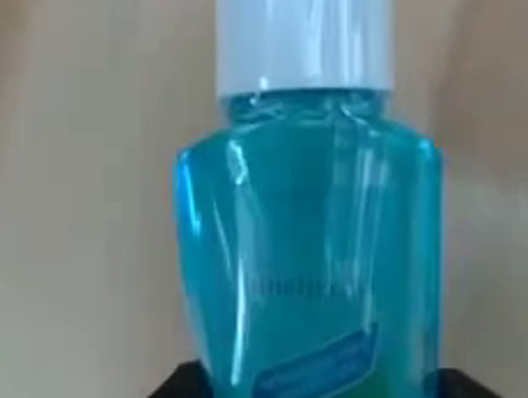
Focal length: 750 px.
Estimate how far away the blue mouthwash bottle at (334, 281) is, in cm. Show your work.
Actual span ~ 3.1 cm
Edge pixels: (184, 281), (437, 281)
Apparent span = 437 - 184 = 253 px
Distance from the camera = focal length * actual span / apparent span = 750 * 3.1 / 253 = 9.2 cm
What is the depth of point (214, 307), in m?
0.09
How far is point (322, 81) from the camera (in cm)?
8.5
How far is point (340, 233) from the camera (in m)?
0.09
